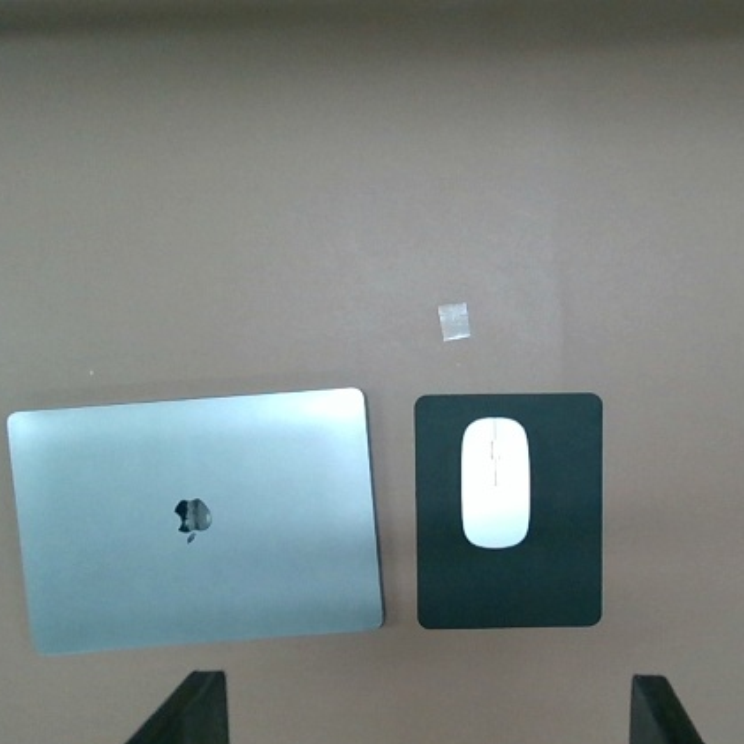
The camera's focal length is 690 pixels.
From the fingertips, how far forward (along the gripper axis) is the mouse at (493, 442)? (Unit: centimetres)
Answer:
43.7 centimetres.
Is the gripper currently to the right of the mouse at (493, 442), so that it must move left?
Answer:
No.
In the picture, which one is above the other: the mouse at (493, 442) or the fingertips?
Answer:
The mouse at (493, 442).
